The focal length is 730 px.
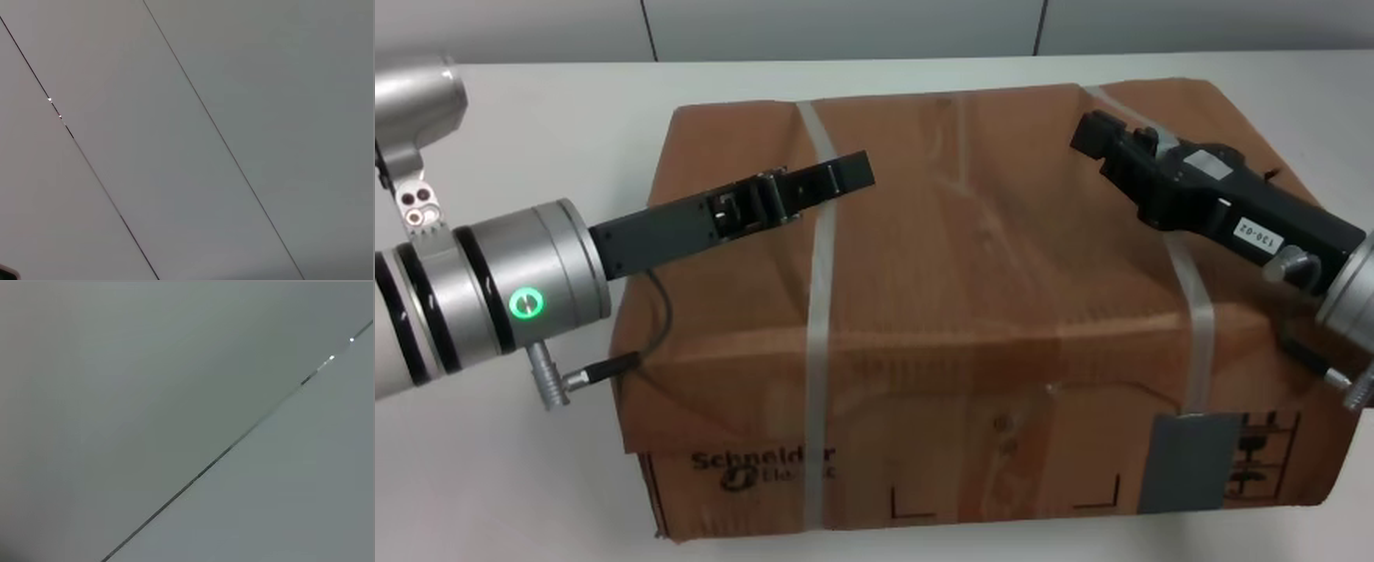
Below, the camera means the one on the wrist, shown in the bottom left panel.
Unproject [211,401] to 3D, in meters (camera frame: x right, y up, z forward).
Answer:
(0.027, 0.021, 0.779)

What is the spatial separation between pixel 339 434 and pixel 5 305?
36.7 centimetres

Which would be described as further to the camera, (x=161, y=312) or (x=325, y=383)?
(x=325, y=383)

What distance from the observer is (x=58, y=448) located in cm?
72.7

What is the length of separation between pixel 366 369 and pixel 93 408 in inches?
11.37

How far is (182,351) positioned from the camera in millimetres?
724

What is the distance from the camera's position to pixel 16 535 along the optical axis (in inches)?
30.31

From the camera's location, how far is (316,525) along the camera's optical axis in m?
0.762

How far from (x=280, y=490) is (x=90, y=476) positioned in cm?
20.1

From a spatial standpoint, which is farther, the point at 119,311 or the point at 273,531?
the point at 273,531

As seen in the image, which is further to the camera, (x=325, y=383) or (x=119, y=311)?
(x=325, y=383)

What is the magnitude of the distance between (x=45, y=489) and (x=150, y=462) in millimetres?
117

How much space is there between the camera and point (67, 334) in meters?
0.659

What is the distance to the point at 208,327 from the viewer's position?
2.368 ft

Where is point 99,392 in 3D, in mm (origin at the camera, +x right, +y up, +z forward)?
(-84, 29, 711)

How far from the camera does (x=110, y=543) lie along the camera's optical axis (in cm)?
83.6

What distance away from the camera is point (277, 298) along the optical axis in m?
0.737

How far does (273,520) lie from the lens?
2.558ft

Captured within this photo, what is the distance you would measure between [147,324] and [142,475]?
185 mm

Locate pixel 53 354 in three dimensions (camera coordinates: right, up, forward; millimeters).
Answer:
(-121, 61, 666)

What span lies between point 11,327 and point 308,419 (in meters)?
0.333
